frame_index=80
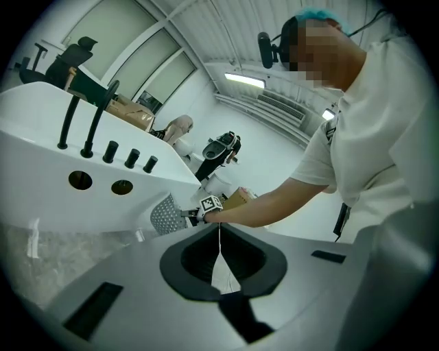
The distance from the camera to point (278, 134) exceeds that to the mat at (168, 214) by 2.22 m.
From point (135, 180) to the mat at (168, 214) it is 0.24 m.
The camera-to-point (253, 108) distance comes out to 2.64 m.
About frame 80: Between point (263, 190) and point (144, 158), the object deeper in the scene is point (263, 190).
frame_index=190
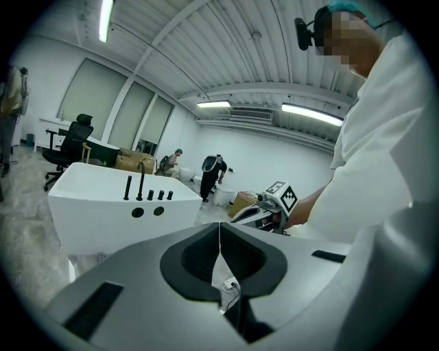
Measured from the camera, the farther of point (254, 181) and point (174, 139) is point (174, 139).
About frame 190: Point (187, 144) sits 4.39 m from the camera.
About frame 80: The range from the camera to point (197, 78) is 2.70 m.
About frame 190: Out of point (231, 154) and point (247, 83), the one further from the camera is point (231, 154).
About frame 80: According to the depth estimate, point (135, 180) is 0.43 m from the camera.
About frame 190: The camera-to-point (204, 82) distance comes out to 2.13 m.
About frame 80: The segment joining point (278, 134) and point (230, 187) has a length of 2.12 m.
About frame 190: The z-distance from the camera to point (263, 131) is 3.08 m.
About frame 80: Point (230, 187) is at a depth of 3.00 m.
